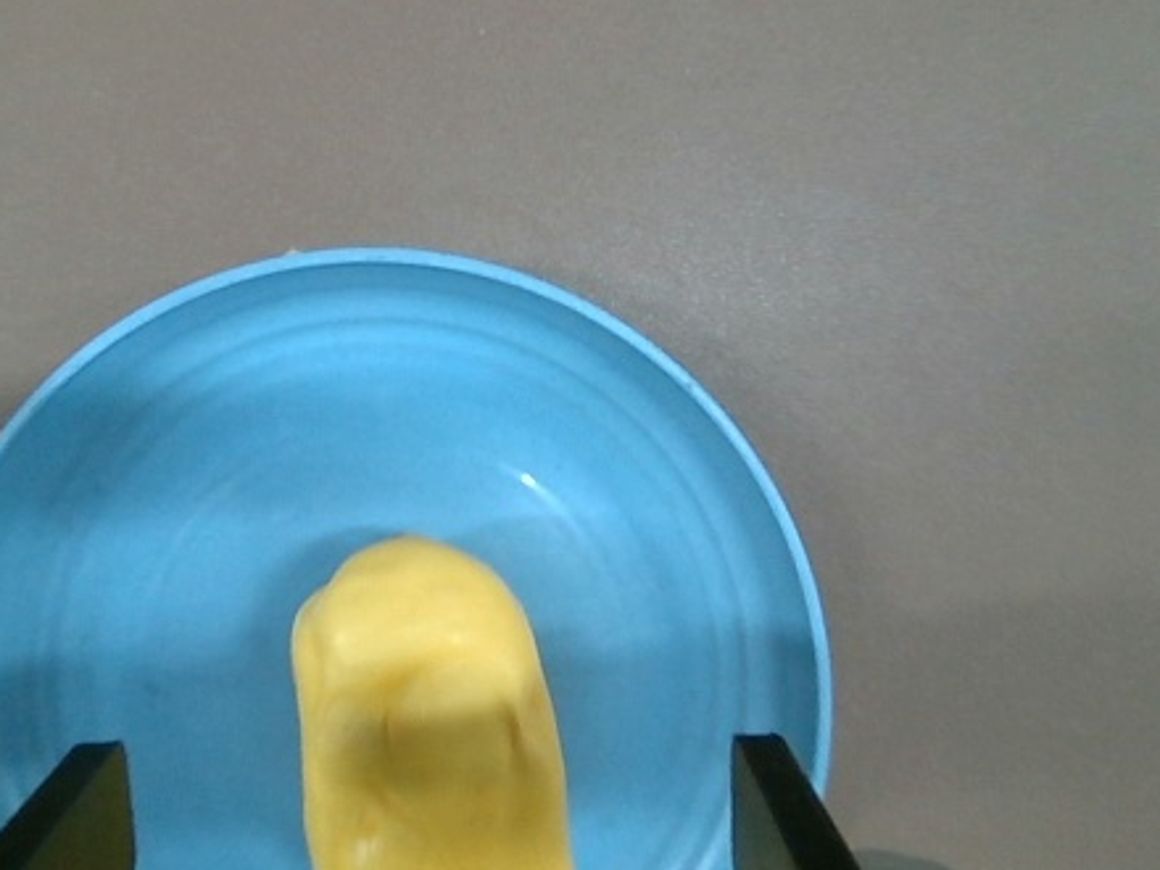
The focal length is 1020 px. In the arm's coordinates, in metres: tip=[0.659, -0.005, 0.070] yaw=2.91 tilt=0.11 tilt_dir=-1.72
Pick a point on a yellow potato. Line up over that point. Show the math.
Yellow potato: at (433, 794)
Where the gripper would land: (439, 716)
Error right in the picture ≈ -0.001 m
Error up in the picture ≈ -0.015 m
Picture right, in the arm's axes = (cos(yaw), sin(yaw)) = (cos(2.91), sin(2.91)) = (-0.973, 0.230)
Picture up, in the arm's axes = (-sin(yaw), cos(yaw)) = (-0.230, -0.973)
Move = error right · picture right + error up · picture up = -0.001 · (-0.973, 0.230) + (-0.015) · (-0.230, -0.973) = (0.004, 0.014) m
Goal = tip + move = (0.659, -0.005) + (0.004, 0.014) = (0.663, 0.009) m
Length of the move = √(0.004² + 0.014²) = 0.015 m
Already lined up (within 0.02 m)? 0.015 < 0.02, so yes
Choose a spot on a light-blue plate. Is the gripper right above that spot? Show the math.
Light-blue plate: at (125, 518)
Where the gripper would land: (439, 716)
Error right in the picture ≈ -0.073 m
Error up in the picture ≈ 0.032 m
Picture right, in the arm's axes = (cos(yaw), sin(yaw)) = (cos(2.91), sin(2.91)) = (-0.973, 0.230)
Picture up, in the arm's axes = (-sin(yaw), cos(yaw)) = (-0.230, -0.973)
Move = error right · picture right + error up · picture up = -0.073 · (-0.973, 0.230) + 0.032 · (-0.230, -0.973) = (0.064, -0.048) m
Goal = tip + move = (0.659, -0.005) + (0.064, -0.048) = (0.723, -0.053) m
Length of the move = √(0.064² + (-0.048)²) = 0.080 m
Lined up (within 0.02 m)? 0.080 ≥ 0.02, so no
